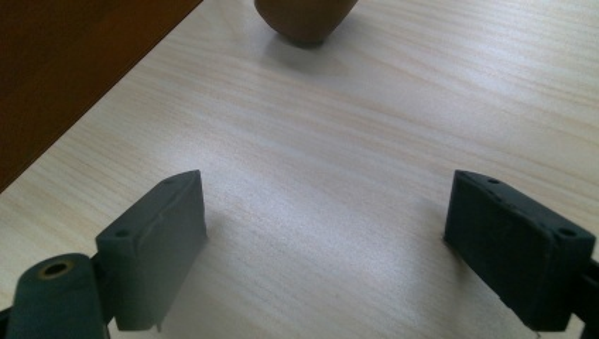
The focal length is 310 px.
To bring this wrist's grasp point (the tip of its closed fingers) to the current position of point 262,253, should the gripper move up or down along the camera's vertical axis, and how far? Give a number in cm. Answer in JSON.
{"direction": "down", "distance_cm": 2.2}

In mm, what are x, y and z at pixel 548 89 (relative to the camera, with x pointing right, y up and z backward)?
(110, 35, -134)

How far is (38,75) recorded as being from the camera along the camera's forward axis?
0.349ft

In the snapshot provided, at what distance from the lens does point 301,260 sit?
0.10 m

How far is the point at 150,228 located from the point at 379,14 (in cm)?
15.0

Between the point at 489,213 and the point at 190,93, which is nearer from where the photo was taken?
the point at 489,213

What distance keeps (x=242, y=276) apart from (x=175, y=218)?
0.118 ft

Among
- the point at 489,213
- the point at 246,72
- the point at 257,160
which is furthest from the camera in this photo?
the point at 246,72

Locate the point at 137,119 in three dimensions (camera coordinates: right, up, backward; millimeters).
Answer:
(-67, 21, -128)

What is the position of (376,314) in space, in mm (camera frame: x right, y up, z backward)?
(24, -44, -94)

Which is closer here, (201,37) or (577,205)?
(577,205)

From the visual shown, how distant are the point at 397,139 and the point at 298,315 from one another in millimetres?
75

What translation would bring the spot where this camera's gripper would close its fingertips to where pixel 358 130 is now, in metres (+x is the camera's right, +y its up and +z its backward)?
(0.015, 0.022, -0.012)

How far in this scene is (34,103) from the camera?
0.358ft

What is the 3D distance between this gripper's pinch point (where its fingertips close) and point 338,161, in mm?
13

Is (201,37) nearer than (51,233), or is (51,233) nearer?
(51,233)

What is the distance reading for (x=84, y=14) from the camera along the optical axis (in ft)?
0.36

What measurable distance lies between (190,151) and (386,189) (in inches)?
3.02

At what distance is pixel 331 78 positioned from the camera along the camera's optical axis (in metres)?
0.14

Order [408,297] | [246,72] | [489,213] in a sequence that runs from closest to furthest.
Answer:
[489,213], [408,297], [246,72]

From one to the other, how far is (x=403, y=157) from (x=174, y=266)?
88mm

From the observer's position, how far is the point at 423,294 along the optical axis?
0.315 feet

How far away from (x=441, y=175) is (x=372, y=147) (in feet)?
0.09

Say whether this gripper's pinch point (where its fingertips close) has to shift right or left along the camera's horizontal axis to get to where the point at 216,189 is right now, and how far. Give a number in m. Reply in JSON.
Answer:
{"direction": "left", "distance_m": 0.039}

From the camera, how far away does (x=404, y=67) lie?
0.462 feet

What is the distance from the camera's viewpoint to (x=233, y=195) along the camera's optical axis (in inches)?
4.41

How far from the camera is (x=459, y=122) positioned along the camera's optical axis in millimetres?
126
